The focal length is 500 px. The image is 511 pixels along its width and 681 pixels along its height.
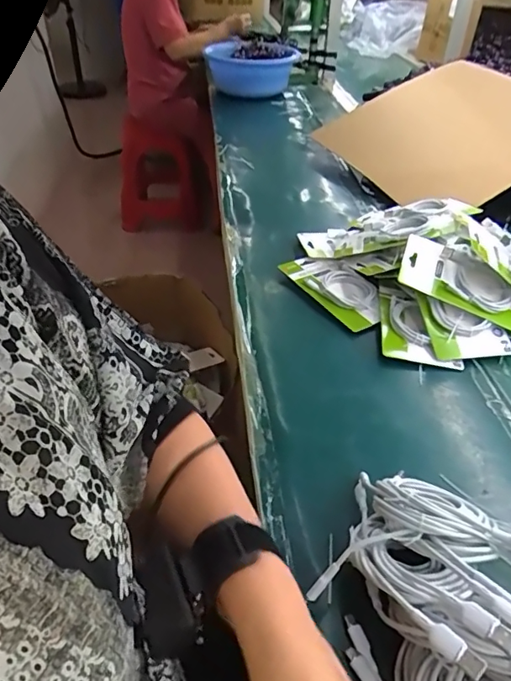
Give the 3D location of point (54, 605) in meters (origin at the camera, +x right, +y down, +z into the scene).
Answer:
(-0.086, 0.113, 0.212)

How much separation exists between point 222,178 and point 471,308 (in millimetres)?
641

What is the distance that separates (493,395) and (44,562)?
1.681 feet

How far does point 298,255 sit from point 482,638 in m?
0.60

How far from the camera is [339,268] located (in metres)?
0.77

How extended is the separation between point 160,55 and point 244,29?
351 mm

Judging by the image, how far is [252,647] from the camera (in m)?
0.28

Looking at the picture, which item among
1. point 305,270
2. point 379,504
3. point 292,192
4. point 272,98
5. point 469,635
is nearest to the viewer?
point 469,635

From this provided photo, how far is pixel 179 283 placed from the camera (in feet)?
3.90

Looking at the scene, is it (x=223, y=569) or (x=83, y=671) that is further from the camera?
(x=223, y=569)

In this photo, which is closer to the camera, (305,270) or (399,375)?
(399,375)

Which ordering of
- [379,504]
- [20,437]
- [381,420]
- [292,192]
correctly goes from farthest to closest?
[292,192]
[381,420]
[379,504]
[20,437]

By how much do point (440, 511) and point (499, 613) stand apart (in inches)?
3.06

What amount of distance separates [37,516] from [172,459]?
172 mm

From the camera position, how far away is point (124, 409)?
330 millimetres

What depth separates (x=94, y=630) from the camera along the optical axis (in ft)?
0.74

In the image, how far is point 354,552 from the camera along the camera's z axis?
0.38 metres

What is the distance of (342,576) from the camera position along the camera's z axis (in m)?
0.39

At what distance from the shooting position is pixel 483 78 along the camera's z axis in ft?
3.98

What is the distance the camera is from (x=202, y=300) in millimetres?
1130

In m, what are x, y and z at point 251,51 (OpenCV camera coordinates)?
(-0.013, -0.957, 1.646)

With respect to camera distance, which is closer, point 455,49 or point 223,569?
point 223,569

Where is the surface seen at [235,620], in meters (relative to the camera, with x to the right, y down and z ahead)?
(-0.012, 0.163, 0.289)
